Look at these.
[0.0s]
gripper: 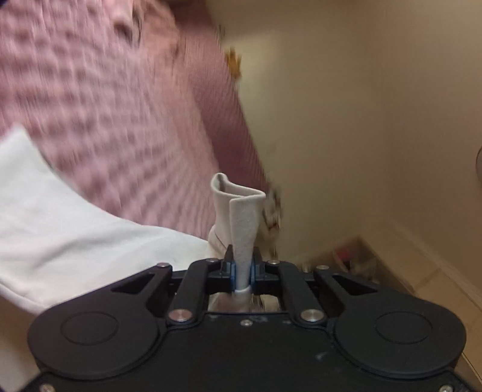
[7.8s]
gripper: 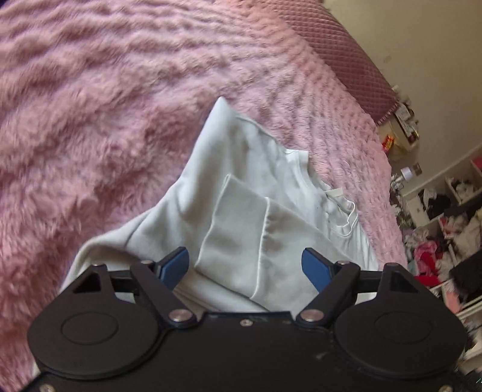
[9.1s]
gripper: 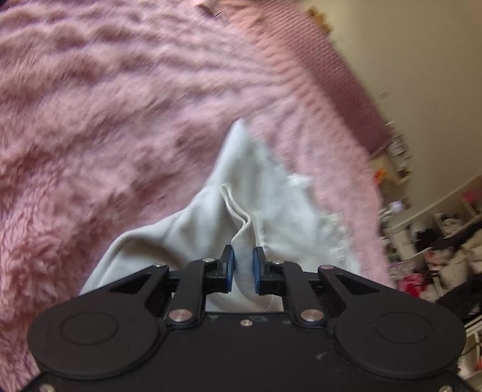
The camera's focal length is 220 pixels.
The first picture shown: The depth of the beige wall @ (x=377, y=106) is 7 feet.
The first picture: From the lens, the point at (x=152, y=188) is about 2 feet away.
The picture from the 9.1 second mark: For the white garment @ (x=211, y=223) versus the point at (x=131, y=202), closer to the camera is the point at (x=131, y=202).
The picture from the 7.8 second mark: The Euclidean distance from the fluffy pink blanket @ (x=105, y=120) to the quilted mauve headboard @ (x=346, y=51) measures 6 feet.
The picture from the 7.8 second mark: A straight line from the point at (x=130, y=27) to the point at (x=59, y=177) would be 1 foot long.
